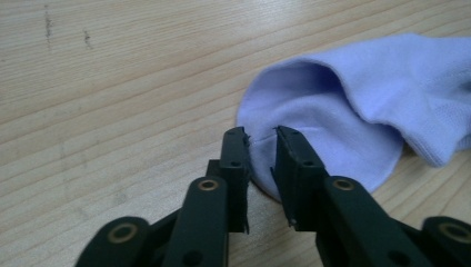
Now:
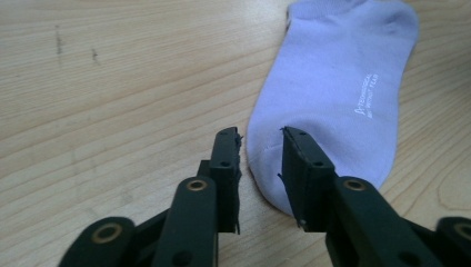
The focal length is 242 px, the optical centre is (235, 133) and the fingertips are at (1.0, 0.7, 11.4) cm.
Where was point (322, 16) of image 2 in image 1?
out of view
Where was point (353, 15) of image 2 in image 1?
out of view
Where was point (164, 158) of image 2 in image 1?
[163, 153]
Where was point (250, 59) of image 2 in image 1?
[259, 42]
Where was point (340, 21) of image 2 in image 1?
out of view
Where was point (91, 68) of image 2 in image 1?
[83, 52]
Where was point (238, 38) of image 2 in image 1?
[245, 19]
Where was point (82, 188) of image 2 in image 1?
[72, 186]
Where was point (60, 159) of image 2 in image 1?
[48, 153]
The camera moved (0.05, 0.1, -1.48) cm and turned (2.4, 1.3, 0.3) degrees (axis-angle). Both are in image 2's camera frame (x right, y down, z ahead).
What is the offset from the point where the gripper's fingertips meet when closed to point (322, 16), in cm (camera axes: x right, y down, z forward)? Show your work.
Same point in image 1: out of view, so can't triangulate
Depth by eye ≈ 18.1 cm
Right of the camera ≈ 6.6 cm
Down from the camera ≈ -8.9 cm
From the fingertips = (right, down, depth) - fingertips = (6.6, -8.9, 18.1) - (1.0, 0.7, 11.4) = (5.6, -9.6, 6.7) cm
Would the fingertips close on that exact spot? no
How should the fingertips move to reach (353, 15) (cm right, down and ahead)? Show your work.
Same point in image 1: out of view, so can't triangulate
Depth by eye ≈ 18.2 cm
Right of the camera ≈ 9.0 cm
Down from the camera ≈ -9.0 cm
From the fingertips = (right, down, depth) - fingertips = (9.0, -9.0, 18.2) - (1.0, 0.7, 11.4) = (8.0, -9.7, 6.8) cm
Would the fingertips close on that exact spot? no
